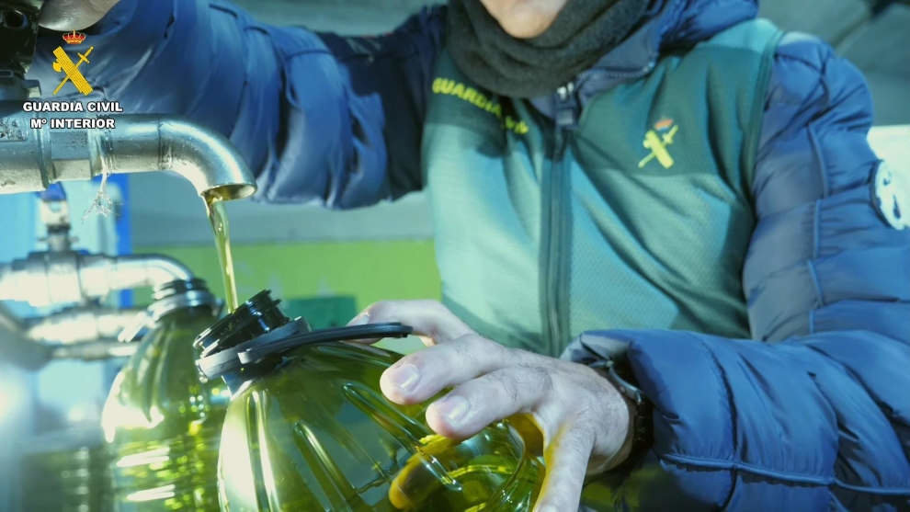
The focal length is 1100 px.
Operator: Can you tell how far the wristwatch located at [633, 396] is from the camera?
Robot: It's about 0.697 metres away.
